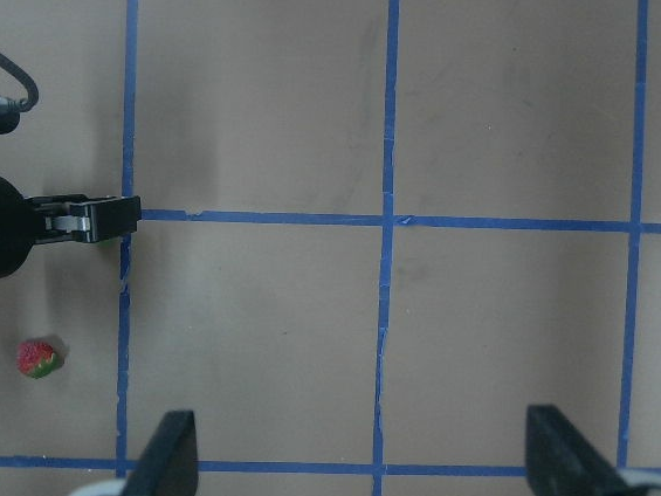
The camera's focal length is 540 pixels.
what sideways move puts the gripper in line with the strawberry in mm?
The off-center distance of the strawberry from the gripper centerline is 264 mm left.
How much distance separates the camera from the strawberry in mm?
The strawberry appears at a camera distance of 484 mm.
